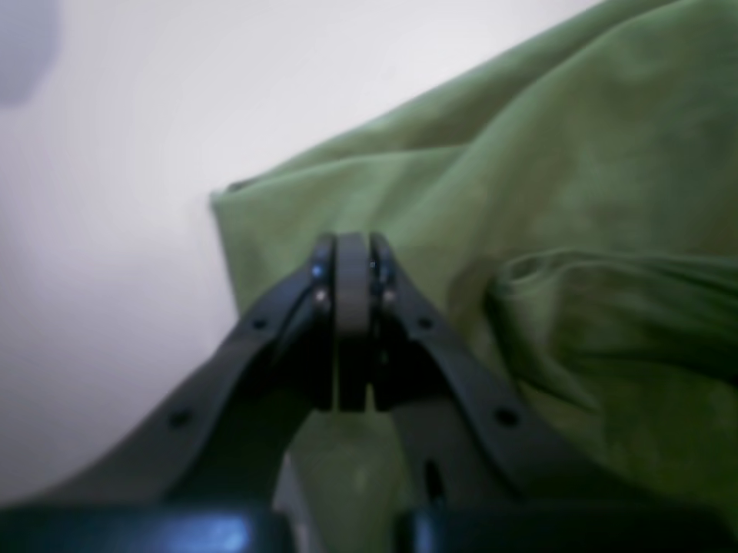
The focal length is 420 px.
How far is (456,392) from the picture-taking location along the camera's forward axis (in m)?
0.068

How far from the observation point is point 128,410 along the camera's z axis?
203 mm

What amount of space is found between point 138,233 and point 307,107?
0.100 metres

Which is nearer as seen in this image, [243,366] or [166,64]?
[243,366]

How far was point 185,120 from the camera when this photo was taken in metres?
0.187

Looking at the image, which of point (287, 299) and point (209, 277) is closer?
point (287, 299)

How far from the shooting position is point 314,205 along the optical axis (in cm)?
16.4

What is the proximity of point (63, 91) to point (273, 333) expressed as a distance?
0.668ft

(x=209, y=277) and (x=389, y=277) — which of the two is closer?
(x=389, y=277)

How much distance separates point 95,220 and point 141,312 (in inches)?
2.03

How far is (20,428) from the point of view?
218 mm

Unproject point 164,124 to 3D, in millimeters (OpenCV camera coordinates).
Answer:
(-95, -70, 189)

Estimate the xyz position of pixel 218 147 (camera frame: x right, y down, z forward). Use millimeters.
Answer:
(-68, -58, 185)

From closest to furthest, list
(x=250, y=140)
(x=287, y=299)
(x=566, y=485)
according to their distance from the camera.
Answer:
(x=566, y=485)
(x=287, y=299)
(x=250, y=140)

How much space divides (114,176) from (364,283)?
0.163 m

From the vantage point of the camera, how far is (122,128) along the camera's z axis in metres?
0.193

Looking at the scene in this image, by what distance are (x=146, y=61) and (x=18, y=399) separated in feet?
0.631

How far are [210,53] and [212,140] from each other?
0.038 metres

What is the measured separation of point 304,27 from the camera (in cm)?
17.6

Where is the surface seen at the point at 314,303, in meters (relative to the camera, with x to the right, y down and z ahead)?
(-0.012, 0.006, 0.094)

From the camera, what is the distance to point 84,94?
19.6cm

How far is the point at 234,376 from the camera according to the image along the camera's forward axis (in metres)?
0.070

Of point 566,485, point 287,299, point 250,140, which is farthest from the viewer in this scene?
point 250,140
